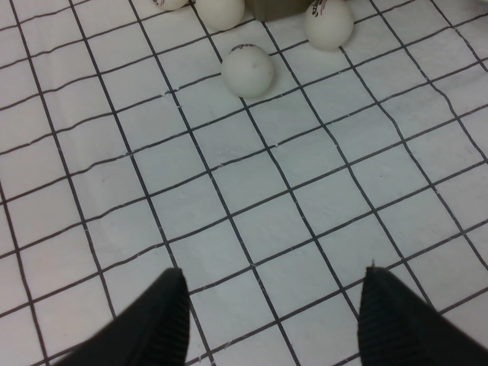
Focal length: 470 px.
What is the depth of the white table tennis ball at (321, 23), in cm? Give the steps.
Real size ~ 3.8 cm
Opposite edges: (304, 23), (353, 23)
Size in the image = 353 - 304 = 49 px
Distance from the camera = focal length * real size / size in the image = 470 * 3.8 / 49 = 36.4 cm
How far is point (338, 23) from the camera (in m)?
0.369
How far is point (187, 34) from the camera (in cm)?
40.4
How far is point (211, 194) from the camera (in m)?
0.345
